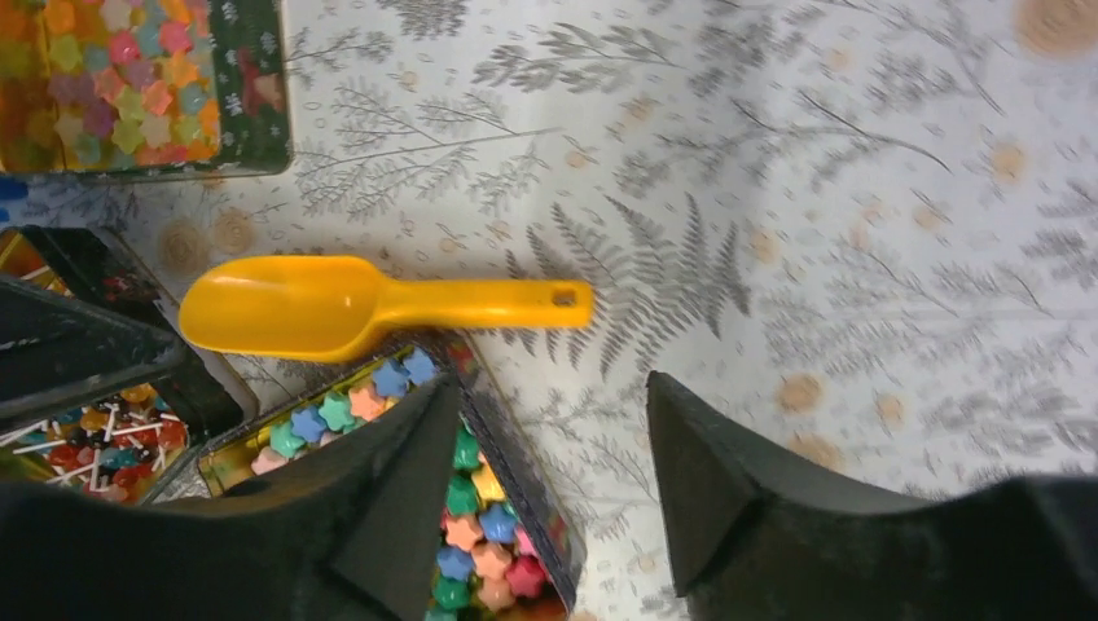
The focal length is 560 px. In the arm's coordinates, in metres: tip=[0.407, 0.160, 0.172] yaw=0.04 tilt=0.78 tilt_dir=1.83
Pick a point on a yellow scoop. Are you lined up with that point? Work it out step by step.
Yellow scoop: pixel (284, 307)
Where the gripper would land if lowered straight down: (619, 315)
Gap right in the picture ≈ -0.181 m
Gap up in the picture ≈ 0.007 m
Picture right, in the arm's axes = (cos(yaw), sin(yaw)) = (cos(0.04), sin(0.04)) = (0.999, 0.040)
Picture up, in the arm's axes = (-sin(yaw), cos(yaw)) = (-0.040, 0.999)
Move = gap right × picture right + gap up × picture up = -0.181 × (0.999, 0.040) + 0.007 × (-0.040, 0.999) = (-0.181, 0.000) m
Target = tip + move = (0.407, 0.160) + (-0.181, 0.000) = (0.226, 0.160) m
Distance to move = √((-0.181)² + 0.000²) = 0.181 m
Lined up (within 0.02 m)? 0.181 ≥ 0.02, so no
